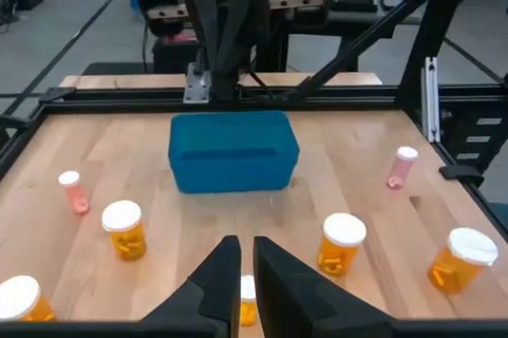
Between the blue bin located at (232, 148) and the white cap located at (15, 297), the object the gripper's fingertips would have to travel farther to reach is the blue bin.
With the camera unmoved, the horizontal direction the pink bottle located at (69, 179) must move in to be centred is right.
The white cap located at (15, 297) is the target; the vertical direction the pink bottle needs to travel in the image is down.
